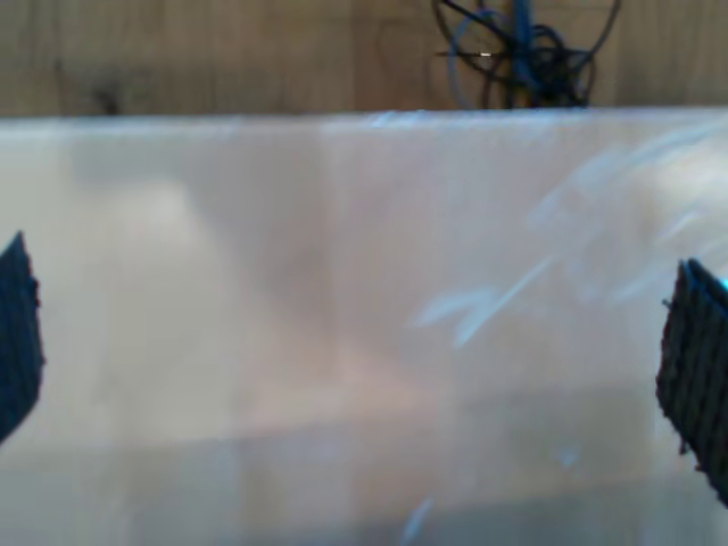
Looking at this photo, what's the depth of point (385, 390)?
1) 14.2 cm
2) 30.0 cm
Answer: 2
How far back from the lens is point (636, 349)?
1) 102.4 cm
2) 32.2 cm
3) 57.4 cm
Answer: 2
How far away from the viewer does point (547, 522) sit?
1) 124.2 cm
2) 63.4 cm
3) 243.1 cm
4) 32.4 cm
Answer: 4
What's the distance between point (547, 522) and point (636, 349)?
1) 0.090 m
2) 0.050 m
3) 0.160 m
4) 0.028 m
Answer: 1
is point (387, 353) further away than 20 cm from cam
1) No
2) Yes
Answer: 2
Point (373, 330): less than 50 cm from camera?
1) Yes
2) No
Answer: 1
